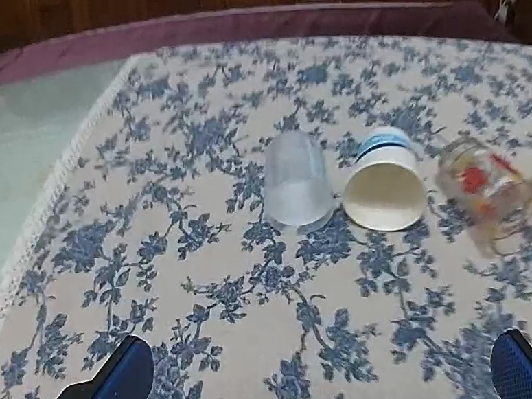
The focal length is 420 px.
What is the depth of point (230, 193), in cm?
41.0
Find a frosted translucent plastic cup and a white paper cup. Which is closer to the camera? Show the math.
Frosted translucent plastic cup: at (298, 202), depth ~ 39.1 cm
White paper cup: at (383, 196), depth ~ 35.4 cm
Comparison: 35.4 < 39.1
Closer to the camera: white paper cup
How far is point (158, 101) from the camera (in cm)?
54.7
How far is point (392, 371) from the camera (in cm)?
27.8
